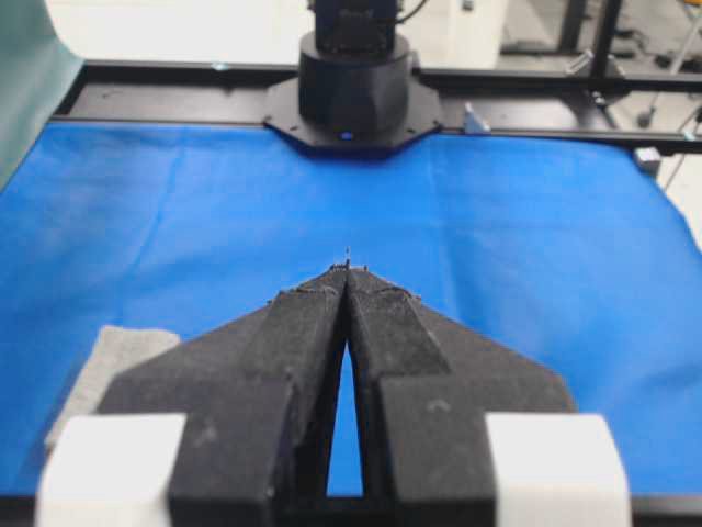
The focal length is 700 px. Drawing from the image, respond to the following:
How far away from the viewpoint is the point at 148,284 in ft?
1.89

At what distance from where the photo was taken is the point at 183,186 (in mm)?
712

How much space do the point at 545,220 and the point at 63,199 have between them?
0.47 meters

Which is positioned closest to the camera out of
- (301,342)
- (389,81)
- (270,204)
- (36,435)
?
(301,342)

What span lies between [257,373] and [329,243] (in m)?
0.54

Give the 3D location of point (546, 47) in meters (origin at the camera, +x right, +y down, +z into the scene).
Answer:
(0.926, -0.939, 3.102)

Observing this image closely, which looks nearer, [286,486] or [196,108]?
[286,486]

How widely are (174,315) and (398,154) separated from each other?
33.9 centimetres

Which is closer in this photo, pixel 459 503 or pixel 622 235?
pixel 459 503

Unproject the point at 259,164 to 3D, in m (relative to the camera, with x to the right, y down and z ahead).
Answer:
(-0.086, -0.102, 0.752)

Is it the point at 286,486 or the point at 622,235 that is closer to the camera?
the point at 286,486

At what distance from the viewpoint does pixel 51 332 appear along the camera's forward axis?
20.69 inches

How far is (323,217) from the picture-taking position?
2.186ft

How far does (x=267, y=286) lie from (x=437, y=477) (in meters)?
0.51

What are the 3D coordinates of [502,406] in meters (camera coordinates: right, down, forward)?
(0.021, 0.019, 0.090)

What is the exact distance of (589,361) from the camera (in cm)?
50.8

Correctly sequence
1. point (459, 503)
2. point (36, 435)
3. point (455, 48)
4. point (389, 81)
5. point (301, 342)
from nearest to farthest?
point (459, 503) < point (301, 342) < point (36, 435) < point (389, 81) < point (455, 48)

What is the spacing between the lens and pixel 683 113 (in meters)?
0.92

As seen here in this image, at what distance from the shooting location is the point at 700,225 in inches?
26.19

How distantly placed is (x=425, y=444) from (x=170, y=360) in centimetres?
3.8

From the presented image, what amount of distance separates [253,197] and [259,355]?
60.2cm

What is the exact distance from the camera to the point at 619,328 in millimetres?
540

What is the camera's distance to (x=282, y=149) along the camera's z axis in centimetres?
77.8
